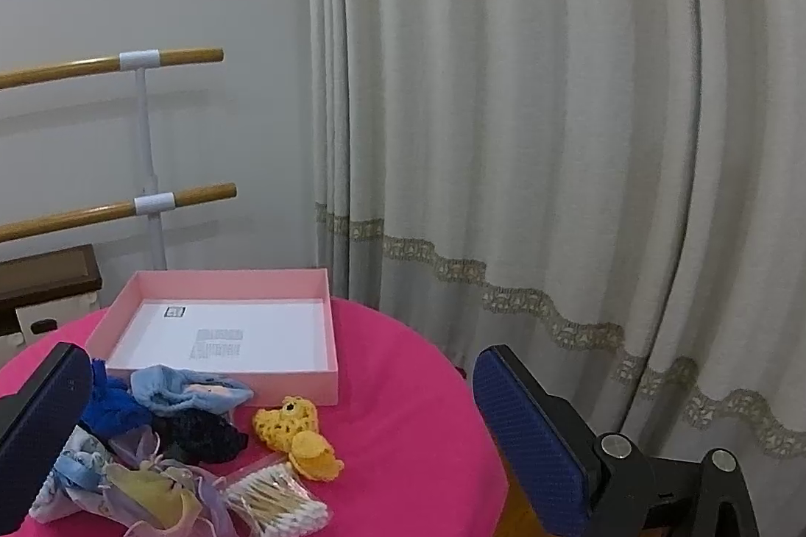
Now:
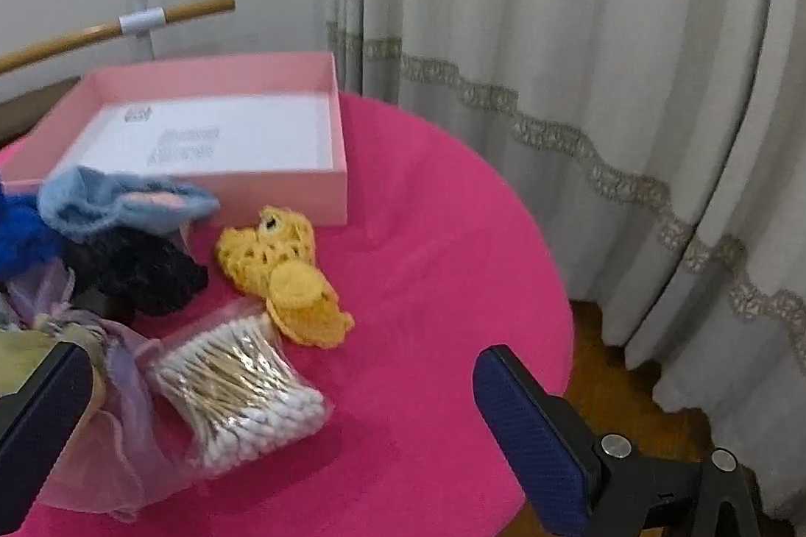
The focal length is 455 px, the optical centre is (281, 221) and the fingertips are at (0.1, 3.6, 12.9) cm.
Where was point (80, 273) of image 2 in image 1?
[162, 435]
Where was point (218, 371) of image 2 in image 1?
[263, 494]
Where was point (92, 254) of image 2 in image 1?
[169, 423]
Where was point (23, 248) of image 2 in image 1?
[124, 418]
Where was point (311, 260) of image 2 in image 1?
[316, 429]
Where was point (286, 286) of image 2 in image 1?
[302, 446]
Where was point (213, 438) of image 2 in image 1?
[262, 530]
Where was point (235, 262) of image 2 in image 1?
[268, 432]
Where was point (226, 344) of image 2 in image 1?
[266, 479]
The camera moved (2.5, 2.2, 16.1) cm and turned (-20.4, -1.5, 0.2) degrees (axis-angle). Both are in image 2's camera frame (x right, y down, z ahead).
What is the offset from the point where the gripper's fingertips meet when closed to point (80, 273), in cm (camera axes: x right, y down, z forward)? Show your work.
Match in image 1: (162, 435)
Lens distortion: large, but it mostly cancels out here
With the camera's turn undone = (162, 435) rotated by (20.4, 1.5, -0.2) degrees = (185, 259)
Disparity in x = 185 - 80 = 105 px
Pixels from centre = 185 - 281 = -96 px
Depth = (focal length * move right - pixels from centre * move ahead) / disparity = (455 * 2.5 - (-96) * 16.1) / 105 = (1137.5 - (-1545.6)) / 105 = 2683.1 / 105 = 25.6 cm
Right of the camera: about -12.2 cm
Down from the camera: about 3.1 cm
Offset = (right, down, depth) - fingertips = (-12.2, 3.1, 25.6) - (0.1, 3.6, 12.9) = (-12.3, -0.5, 12.7) cm
Would the fingertips close on that exact spot? no
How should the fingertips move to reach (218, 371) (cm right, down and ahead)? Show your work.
Match in image 1: (263, 494)
Lens distortion: too large to triangulate
Depth by eye: about 20.8 cm
Right of the camera: about -3.0 cm
Down from the camera: about 7.1 cm
Offset = (right, down, depth) - fingertips = (-3.0, 7.1, 20.8) - (0.1, 3.6, 12.9) = (-3.1, 3.5, 7.9) cm
Would the fingertips close on that exact spot? no
